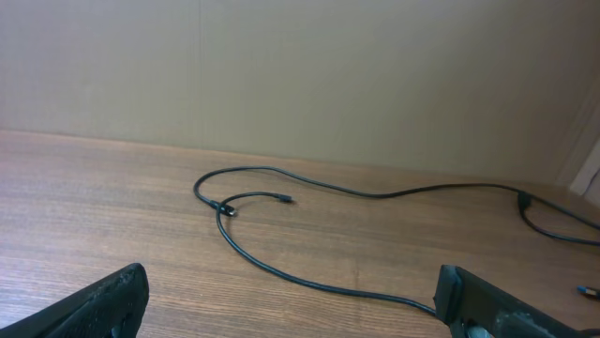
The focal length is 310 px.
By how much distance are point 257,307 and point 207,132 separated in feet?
1.366

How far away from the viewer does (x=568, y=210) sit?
1.726ft

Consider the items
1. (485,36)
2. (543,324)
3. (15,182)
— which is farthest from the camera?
(485,36)

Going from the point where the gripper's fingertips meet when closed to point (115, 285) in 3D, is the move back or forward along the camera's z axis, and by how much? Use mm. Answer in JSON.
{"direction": "back", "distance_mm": 17}

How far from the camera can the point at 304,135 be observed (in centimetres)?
61.9

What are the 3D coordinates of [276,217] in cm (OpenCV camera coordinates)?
(-3.0, 7.1, 44.4)

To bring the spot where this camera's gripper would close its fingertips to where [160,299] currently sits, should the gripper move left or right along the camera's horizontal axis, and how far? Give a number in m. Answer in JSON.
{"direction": "left", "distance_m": 0.135}

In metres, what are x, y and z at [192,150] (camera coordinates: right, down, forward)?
(-0.216, -0.036, 0.631)

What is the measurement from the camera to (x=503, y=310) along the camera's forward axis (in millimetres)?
67

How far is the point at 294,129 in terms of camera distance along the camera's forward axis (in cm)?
61.4

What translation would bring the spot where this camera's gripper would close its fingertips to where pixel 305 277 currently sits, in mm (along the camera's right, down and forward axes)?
(10, 88, 248)

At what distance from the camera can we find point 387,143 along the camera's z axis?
0.613 m

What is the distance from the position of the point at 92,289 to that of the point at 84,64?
2.195ft

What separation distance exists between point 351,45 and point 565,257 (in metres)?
0.455

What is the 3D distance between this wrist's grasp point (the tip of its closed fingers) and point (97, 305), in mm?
53

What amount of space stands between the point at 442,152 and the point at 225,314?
0.517 m

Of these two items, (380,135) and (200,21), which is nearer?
(200,21)

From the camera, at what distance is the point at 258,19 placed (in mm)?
532

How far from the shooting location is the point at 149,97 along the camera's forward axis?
605mm

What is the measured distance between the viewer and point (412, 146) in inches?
24.17

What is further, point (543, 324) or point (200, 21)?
point (200, 21)

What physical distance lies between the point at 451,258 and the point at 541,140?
38.2cm

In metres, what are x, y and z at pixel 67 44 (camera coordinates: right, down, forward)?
(-0.434, -0.234, 0.571)

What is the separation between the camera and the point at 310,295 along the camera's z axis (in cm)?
32.2

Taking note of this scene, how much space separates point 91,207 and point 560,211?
0.759 m

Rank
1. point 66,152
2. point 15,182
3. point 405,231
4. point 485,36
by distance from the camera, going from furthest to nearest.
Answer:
1. point 66,152
2. point 485,36
3. point 15,182
4. point 405,231
